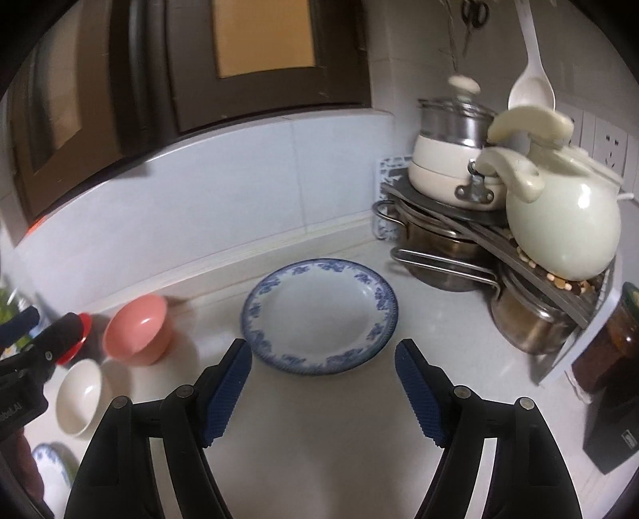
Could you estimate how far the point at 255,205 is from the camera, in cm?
about 36.1 cm
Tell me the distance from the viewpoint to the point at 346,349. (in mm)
about 287 mm
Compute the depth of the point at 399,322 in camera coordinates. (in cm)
about 31.5 cm
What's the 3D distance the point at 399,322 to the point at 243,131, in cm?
about 34.0 cm
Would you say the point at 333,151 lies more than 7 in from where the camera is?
yes
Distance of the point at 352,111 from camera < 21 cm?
no
